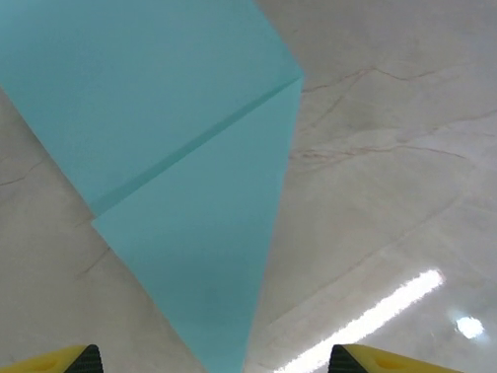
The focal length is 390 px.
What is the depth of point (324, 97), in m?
0.172
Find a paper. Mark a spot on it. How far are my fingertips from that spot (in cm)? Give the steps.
Where the fingertips would meet: pixel (214, 365), depth ≈ 9.3 cm
Paper: pixel (136, 76), depth ≈ 17.1 cm
Ahead = object depth - fingertip depth = 17.1 - 9.3 = 7.8 cm
Right of the fingertips ≈ -3.4 cm
Down from the fingertips ≈ -9.8 cm
Straight-line distance = sqrt(ahead^2 + right^2 + down^2) = sqrt(7.8^2 + (-3.4)^2 + (-9.8)^2) = 13.0 cm
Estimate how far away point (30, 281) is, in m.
0.167
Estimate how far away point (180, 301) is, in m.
0.167
